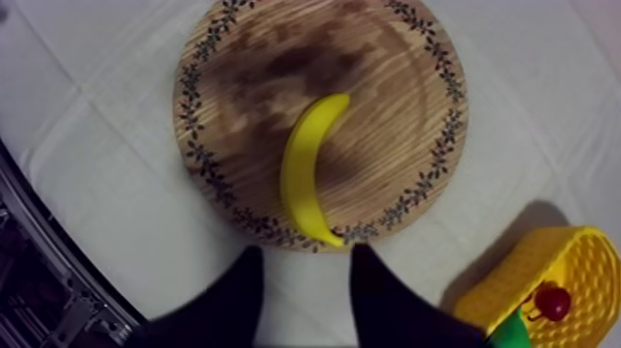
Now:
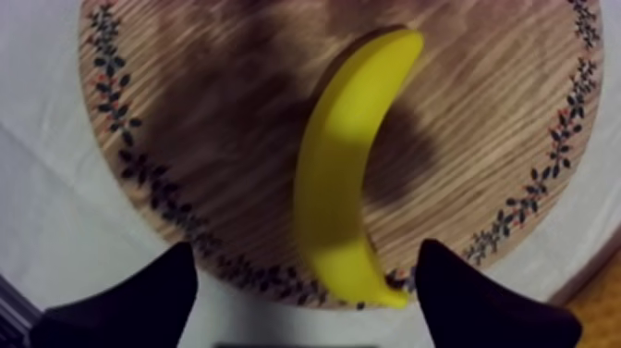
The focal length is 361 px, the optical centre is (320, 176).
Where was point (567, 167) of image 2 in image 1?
[445, 172]
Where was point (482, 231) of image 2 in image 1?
[390, 208]
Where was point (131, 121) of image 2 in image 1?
[198, 126]
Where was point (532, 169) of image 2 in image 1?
[420, 172]
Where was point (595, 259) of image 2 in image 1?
[491, 251]
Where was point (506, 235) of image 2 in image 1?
[407, 212]
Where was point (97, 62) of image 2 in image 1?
[184, 92]
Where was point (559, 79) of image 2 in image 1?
[435, 120]
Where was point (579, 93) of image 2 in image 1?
[450, 129]
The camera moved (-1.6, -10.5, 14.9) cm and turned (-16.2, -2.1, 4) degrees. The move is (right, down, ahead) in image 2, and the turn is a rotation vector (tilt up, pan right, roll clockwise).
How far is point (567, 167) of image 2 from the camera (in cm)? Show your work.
Same point in image 1: (445, 172)
Lens distortion: too large to triangulate
Depth ≈ 18.5 cm
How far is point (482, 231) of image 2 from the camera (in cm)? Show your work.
Same point in image 1: (390, 208)
Lens distortion: too large to triangulate
Depth ≈ 19.8 cm
